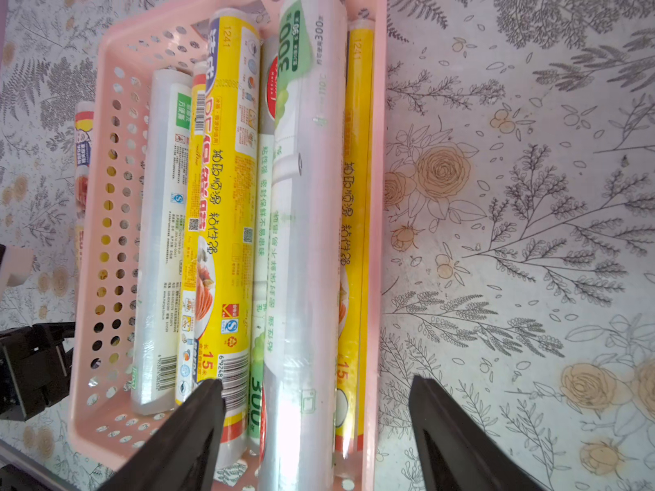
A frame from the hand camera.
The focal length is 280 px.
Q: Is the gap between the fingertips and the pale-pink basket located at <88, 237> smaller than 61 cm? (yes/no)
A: yes
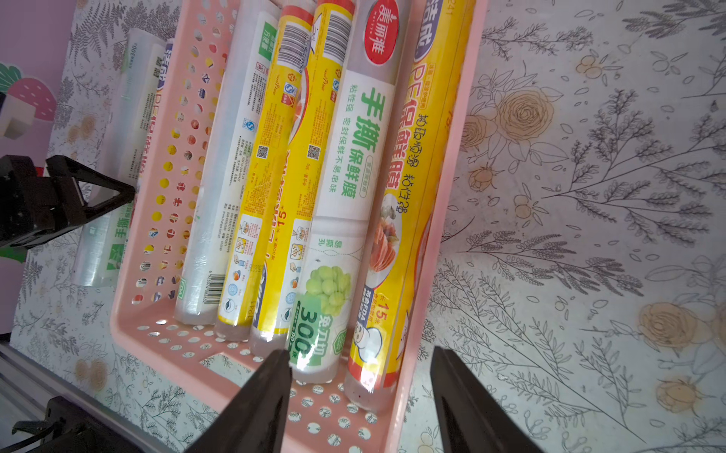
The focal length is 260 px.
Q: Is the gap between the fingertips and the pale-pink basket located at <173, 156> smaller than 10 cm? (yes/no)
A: no
